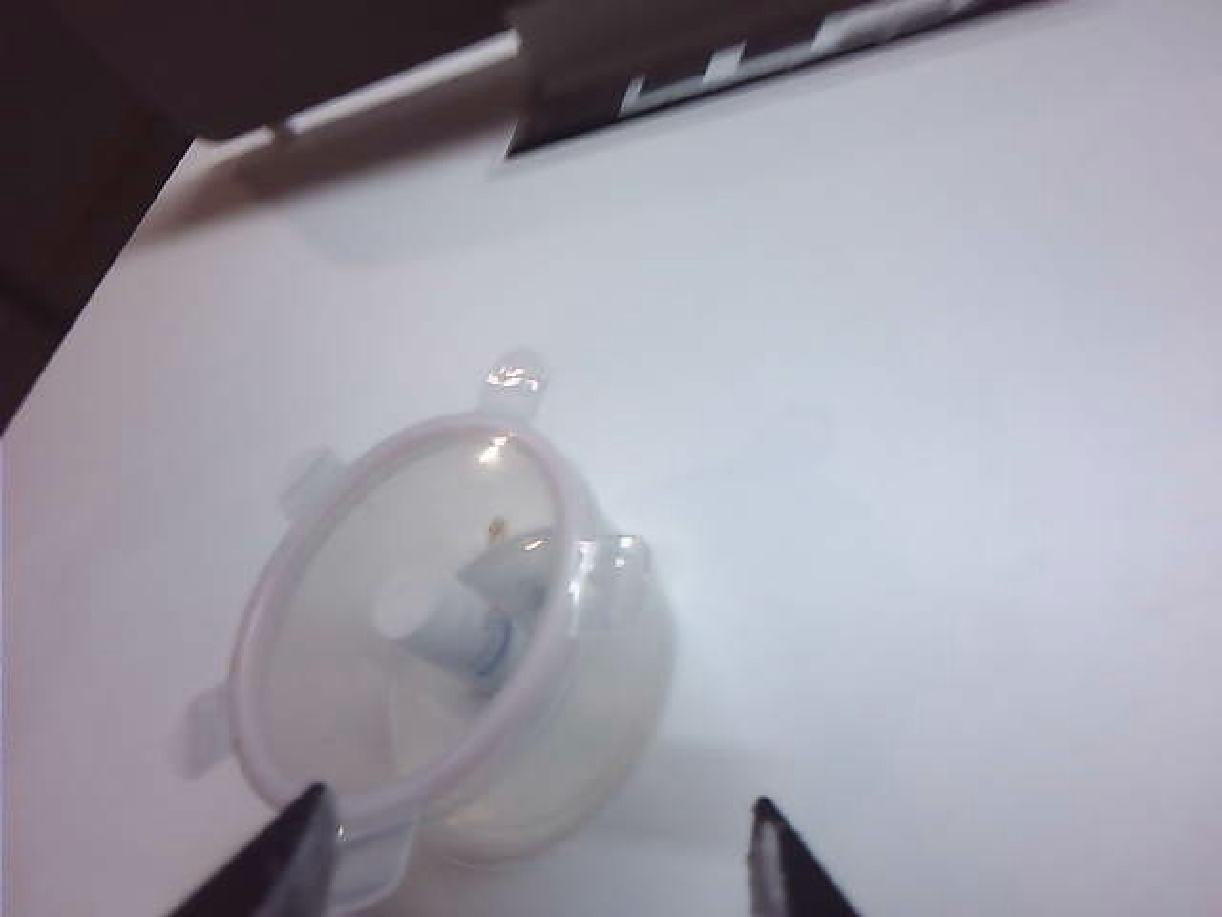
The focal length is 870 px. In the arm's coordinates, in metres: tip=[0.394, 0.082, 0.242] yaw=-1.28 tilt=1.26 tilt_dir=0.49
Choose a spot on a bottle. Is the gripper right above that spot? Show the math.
Bottle: at (480, 633)
Spot straight below the gripper: below the image
Offset right in the image ≈ -0.154 m
Offset up in the image ≈ 0.122 m
Image right, in the arm's axes = (cos(yaw), sin(yaw)) = (cos(-1.28), sin(-1.28)) = (0.287, -0.958)
Image up, in the arm's axes = (-sin(yaw), cos(yaw)) = (0.958, 0.287)
Move = offset right × image right + offset up × image up = -0.154 × (0.287, -0.958) + 0.122 × (0.958, 0.287) = (0.073, 0.183) m
New position = tip + move = (0.394, 0.082) + (0.073, 0.183) = (0.467, 0.265) m
Distance to move = √(0.073² + 0.183²) = 0.197 m
Lined up (within 0.02 m)? 0.197 ≥ 0.02, so no
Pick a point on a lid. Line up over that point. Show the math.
Lid: at (365, 575)
Spot straight below the gripper: below the image
Offset right in the image ≈ -0.200 m
Offset up in the image ≈ 0.150 m
Image right, in the arm's axes = (cos(yaw), sin(yaw)) = (cos(-1.28), sin(-1.28)) = (0.287, -0.958)
Image up, in the arm's axes = (-sin(yaw), cos(yaw)) = (0.958, 0.287)
Move = offset right × image right + offset up × image up = -0.200 × (0.287, -0.958) + 0.150 × (0.958, 0.287) = (0.086, 0.235) m
New position = tip + move = (0.394, 0.082) + (0.086, 0.235) = (0.480, 0.317) m
Distance to move = √(0.086² + 0.235²) = 0.250 m
Already lined up (within 0.02 m)? 0.250 ≥ 0.02, so no
